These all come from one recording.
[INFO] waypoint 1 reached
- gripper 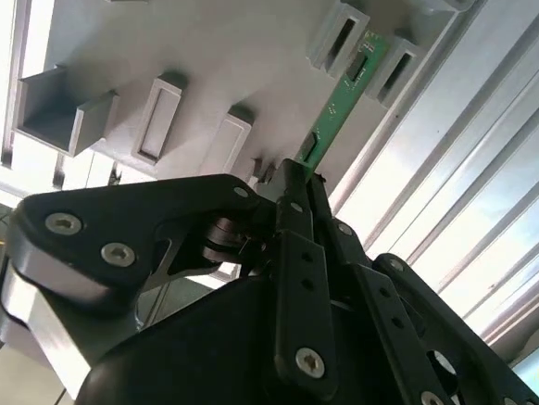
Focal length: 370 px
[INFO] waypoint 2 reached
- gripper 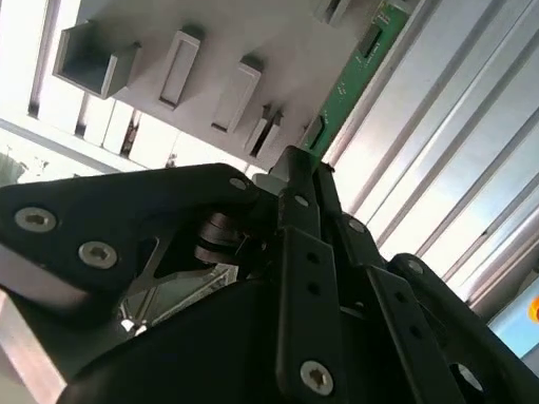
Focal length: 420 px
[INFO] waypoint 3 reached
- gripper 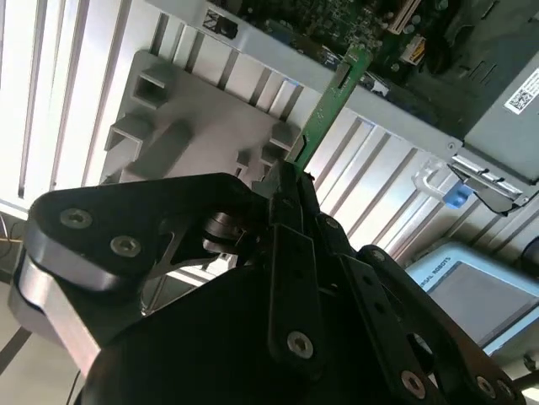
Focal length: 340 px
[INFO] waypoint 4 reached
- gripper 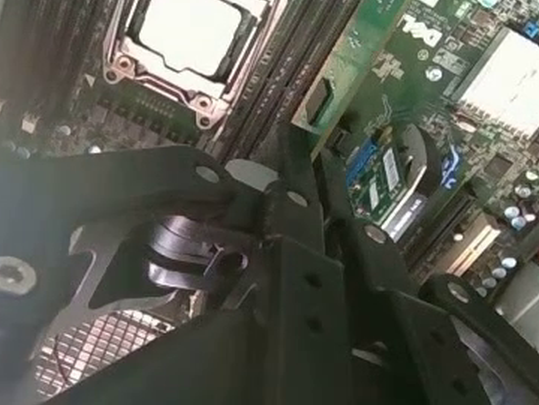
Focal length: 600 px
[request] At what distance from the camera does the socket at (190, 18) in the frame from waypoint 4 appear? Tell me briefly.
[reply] About 29.1 centimeters from the camera.
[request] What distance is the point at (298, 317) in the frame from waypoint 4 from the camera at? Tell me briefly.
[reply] Its depth is about 8.6 centimeters.
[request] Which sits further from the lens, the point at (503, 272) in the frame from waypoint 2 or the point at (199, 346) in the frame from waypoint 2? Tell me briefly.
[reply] The point at (503, 272) in the frame from waypoint 2.
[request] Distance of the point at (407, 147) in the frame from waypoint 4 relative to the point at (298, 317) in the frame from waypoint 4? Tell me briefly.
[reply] About 21.3 centimeters.
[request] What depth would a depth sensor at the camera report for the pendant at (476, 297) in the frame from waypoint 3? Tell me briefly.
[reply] It's 47.8 centimeters away.
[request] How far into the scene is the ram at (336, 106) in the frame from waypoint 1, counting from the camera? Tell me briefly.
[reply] It's roughly 16.2 centimeters from the lens.
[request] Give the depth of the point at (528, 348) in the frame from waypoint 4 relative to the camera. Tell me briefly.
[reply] Approximately 11.5 centimeters.
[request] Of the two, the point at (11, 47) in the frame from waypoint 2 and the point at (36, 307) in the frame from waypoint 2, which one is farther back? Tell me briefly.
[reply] The point at (11, 47) in the frame from waypoint 2 is the farther one.
